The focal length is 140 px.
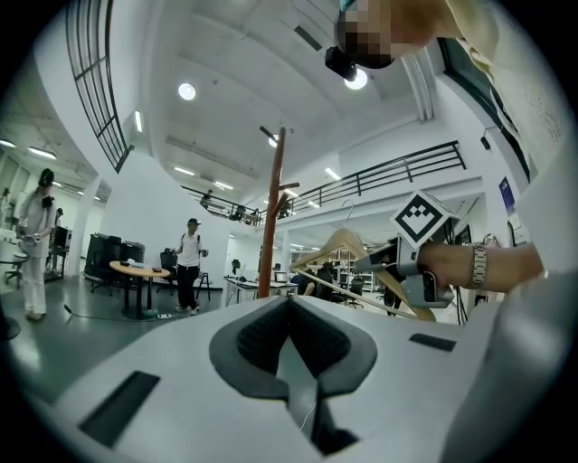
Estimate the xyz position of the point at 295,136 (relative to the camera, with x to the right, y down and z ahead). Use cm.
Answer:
(24.3, -358.0, 448.5)

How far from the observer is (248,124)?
158.71 inches

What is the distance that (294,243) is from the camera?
543.7 cm

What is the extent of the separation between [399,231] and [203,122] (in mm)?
6297

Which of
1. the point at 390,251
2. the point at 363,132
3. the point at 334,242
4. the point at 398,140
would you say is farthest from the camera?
the point at 363,132

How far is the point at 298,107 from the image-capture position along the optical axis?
3.474 metres

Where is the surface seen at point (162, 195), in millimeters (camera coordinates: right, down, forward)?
(-3872, -1080, 3202)

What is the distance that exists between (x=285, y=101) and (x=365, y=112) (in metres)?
2.619

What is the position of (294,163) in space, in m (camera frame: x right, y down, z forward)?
(0.237, -2.951, 5.507)

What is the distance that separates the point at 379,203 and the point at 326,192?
191.5 centimetres

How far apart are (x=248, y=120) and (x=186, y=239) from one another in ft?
14.299

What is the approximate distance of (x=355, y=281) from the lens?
16.100ft

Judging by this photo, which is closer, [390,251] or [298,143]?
[390,251]

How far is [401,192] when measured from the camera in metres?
2.539

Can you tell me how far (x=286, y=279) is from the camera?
3049 millimetres

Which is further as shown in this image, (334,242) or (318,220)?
(318,220)

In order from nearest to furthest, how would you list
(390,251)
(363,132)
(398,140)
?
(390,251) → (398,140) → (363,132)

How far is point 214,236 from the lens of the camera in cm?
439.7

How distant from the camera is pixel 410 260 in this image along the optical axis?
0.482ft

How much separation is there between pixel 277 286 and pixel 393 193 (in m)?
3.270

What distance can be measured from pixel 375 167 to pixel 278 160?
13.428 feet

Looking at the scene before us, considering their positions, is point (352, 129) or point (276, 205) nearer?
point (276, 205)

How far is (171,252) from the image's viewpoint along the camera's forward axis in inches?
126.83
